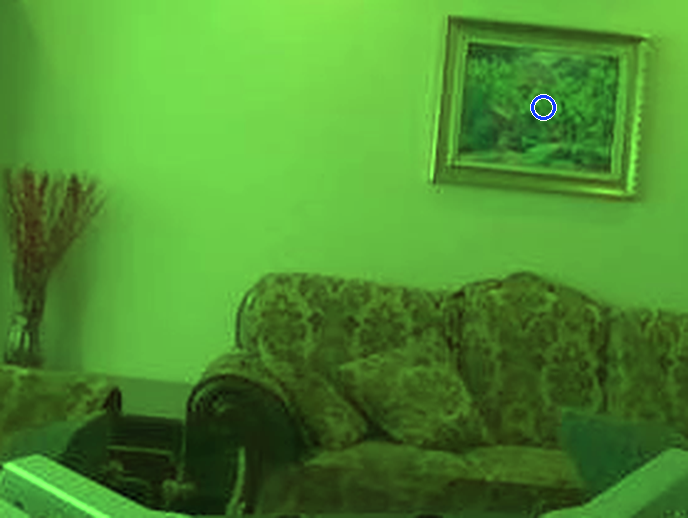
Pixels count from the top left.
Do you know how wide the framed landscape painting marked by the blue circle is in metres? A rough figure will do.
Approx. 0.8m
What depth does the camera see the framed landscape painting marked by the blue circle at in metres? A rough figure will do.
Approx. 3.8m
